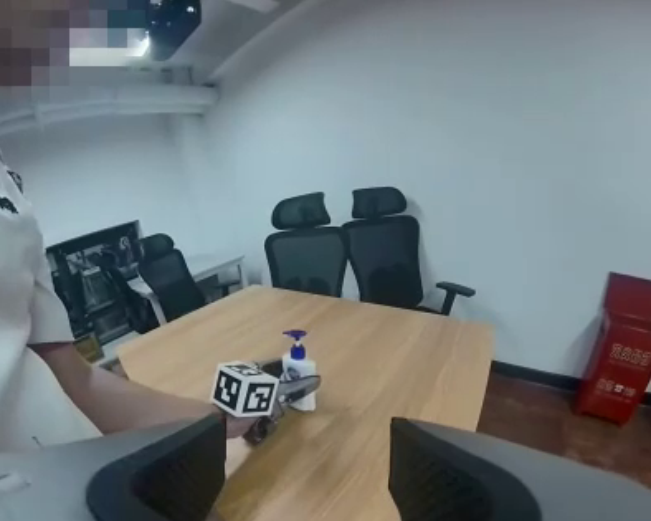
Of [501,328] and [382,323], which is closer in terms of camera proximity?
[382,323]

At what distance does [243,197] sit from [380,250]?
4.516 ft

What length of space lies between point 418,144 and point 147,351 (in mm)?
1487

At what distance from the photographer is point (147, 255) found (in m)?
1.241

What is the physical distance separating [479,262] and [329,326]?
2.964 feet

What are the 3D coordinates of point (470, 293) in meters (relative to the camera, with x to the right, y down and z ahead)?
(0.679, 0.135, 1.085)

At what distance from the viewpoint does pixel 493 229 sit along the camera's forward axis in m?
1.108

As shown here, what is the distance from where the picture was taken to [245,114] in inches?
72.42

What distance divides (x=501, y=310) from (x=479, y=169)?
2.332ft

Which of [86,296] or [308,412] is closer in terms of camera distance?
[308,412]

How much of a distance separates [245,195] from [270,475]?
2105mm

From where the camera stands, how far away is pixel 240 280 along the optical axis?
79.50 inches

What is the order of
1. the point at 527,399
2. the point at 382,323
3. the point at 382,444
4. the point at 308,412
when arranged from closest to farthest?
1. the point at 382,444
2. the point at 308,412
3. the point at 382,323
4. the point at 527,399

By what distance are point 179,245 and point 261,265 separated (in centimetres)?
91.7

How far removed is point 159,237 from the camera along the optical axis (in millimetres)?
1386

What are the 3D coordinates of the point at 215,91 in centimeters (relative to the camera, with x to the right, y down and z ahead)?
(-93.6, -153.3, 197.3)

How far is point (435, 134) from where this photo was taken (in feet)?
3.772

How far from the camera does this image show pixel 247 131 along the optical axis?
1.877 meters

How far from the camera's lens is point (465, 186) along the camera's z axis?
44.86 inches

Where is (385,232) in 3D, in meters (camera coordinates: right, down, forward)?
(0.309, -0.148, 1.290)

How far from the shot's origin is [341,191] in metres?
1.553

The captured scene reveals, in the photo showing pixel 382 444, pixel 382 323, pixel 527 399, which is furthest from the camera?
pixel 527 399
